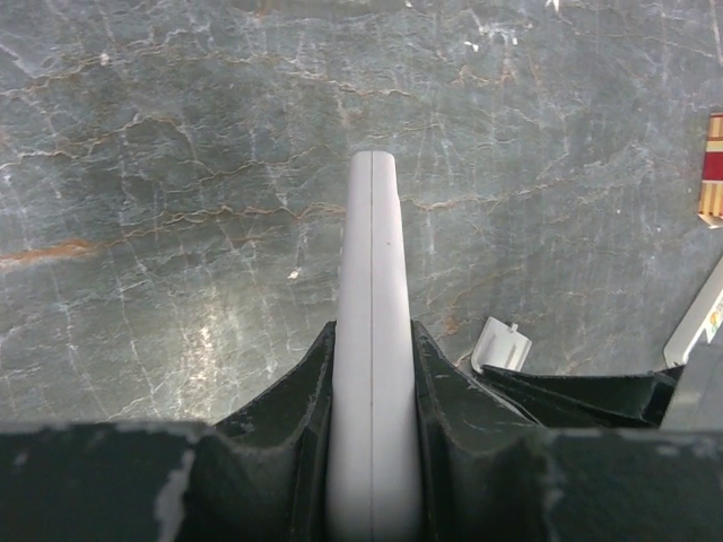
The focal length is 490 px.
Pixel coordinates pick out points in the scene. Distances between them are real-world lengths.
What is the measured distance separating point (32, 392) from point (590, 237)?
336mm

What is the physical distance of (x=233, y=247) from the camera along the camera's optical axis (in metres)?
0.203

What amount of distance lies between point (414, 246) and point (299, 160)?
0.255 feet

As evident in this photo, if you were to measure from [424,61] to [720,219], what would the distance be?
14.34 inches

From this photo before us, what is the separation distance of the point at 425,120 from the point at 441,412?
0.191 metres

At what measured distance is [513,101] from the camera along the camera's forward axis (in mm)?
275

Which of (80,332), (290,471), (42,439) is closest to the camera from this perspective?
(42,439)

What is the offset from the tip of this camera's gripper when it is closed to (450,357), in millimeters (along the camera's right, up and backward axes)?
(48, -32, -139)

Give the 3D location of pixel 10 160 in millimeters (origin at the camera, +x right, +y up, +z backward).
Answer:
(-110, 35, -158)

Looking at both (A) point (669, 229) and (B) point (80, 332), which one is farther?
(A) point (669, 229)

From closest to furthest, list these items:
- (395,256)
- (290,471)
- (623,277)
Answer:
1. (290,471)
2. (395,256)
3. (623,277)

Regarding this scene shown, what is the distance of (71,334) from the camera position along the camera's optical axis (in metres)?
0.176

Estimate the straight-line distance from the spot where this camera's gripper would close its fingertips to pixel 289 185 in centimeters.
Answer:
9.0

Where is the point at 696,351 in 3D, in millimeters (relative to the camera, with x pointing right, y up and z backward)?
(109, -26, -153)

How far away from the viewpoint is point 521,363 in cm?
32.1

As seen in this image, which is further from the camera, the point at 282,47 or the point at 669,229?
the point at 669,229

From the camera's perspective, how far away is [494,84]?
0.265 m

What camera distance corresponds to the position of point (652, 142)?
1.210 ft

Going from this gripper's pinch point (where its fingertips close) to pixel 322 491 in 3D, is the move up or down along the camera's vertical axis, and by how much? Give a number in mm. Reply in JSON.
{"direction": "down", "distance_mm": 21}

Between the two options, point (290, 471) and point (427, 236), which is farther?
point (427, 236)

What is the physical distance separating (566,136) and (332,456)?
28.8 centimetres

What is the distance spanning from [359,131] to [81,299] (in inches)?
5.21

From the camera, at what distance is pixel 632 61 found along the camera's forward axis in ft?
1.094

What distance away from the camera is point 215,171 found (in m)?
0.193

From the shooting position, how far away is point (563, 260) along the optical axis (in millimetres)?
333

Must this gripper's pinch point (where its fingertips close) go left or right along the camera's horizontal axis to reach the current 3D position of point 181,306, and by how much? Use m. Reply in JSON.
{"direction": "left", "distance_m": 0.076}

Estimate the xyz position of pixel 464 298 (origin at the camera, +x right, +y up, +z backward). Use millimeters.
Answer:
(61, -16, -285)
